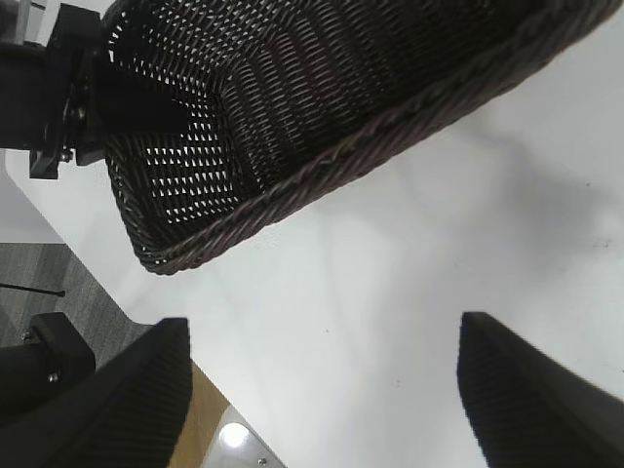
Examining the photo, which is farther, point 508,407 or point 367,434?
point 367,434

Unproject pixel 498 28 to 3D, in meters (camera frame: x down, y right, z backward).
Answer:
(-0.111, 0.105, -0.288)

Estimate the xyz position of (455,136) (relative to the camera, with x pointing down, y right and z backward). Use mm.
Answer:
(-53, 86, -306)

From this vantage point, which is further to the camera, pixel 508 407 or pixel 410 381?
pixel 410 381

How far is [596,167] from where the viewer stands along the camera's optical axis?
0.869 feet

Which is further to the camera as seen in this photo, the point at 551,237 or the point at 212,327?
the point at 212,327

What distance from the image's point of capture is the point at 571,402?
7.9cm

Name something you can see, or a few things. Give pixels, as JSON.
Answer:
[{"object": "basket", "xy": [341, 157]}]

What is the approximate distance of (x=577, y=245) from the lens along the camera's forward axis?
0.265 metres

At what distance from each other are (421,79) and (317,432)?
0.773ft

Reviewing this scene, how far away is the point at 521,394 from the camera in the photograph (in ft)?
0.296

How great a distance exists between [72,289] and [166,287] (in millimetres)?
1294

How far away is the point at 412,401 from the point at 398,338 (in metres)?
0.037

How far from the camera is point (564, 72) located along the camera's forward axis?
0.279 metres

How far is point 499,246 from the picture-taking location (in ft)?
0.934

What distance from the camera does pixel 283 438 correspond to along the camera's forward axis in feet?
1.127

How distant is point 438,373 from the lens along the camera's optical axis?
293 millimetres

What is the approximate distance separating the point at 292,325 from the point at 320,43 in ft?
0.650
